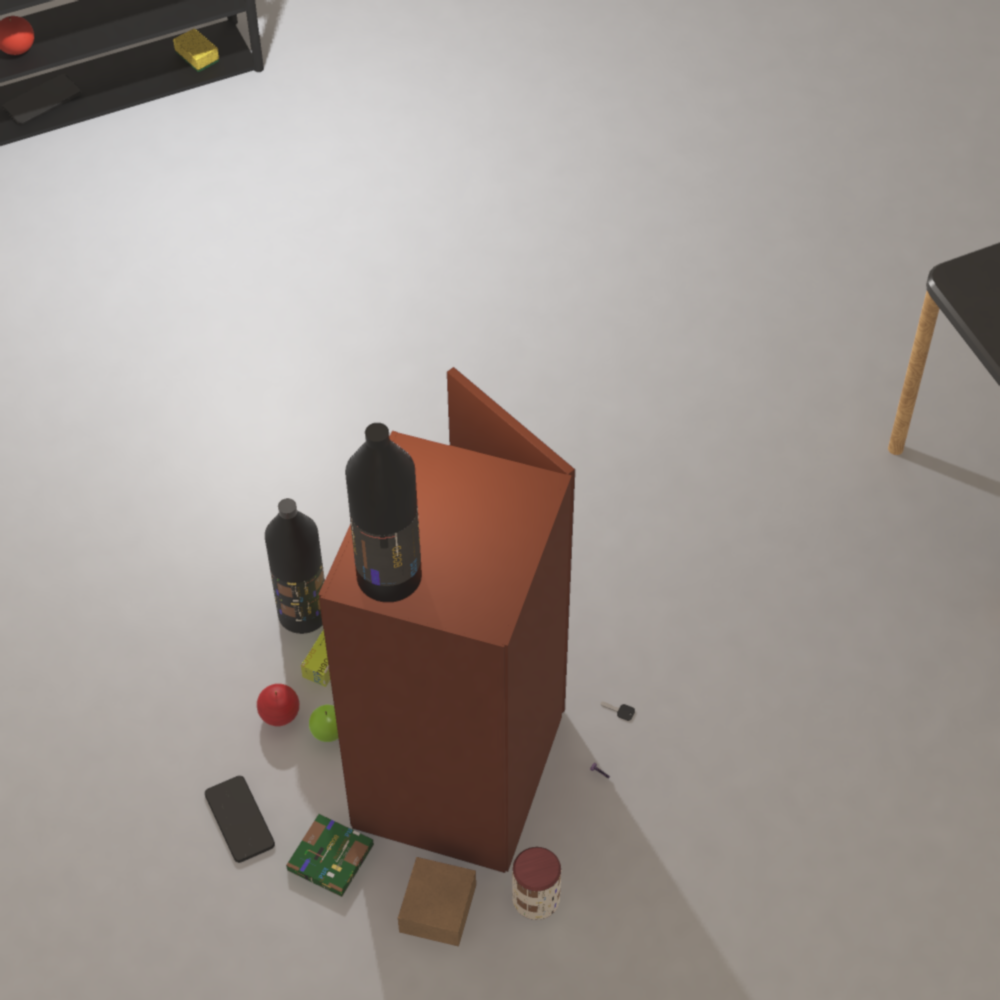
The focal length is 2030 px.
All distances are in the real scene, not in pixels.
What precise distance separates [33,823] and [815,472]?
1490mm

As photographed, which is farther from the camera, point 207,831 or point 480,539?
point 207,831

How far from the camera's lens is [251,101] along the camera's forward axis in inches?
166.56

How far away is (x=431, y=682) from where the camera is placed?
9.128 feet

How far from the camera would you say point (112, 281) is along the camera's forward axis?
3.93 m

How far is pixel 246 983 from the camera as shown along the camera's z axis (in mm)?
3081

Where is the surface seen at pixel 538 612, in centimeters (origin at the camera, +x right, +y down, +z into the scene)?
(5.4, 15.7, 283.1)

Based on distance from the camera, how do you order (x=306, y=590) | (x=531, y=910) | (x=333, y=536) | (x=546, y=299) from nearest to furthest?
(x=531, y=910)
(x=306, y=590)
(x=333, y=536)
(x=546, y=299)

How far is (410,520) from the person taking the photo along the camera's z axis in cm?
257.1

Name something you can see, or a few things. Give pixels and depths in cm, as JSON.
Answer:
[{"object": "key", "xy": [621, 711], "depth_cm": 335.6}, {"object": "box", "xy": [437, 901], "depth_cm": 310.1}]

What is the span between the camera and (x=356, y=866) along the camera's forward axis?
317.4cm

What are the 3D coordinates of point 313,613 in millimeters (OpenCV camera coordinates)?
(-314, 191, 3414)

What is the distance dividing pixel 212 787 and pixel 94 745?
21.8 cm

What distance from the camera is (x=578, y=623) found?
346.3 centimetres

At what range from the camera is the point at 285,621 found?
343.7 cm

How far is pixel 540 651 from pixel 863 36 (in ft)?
6.53

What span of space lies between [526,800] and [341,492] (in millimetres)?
733

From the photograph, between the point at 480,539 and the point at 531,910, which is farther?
the point at 531,910
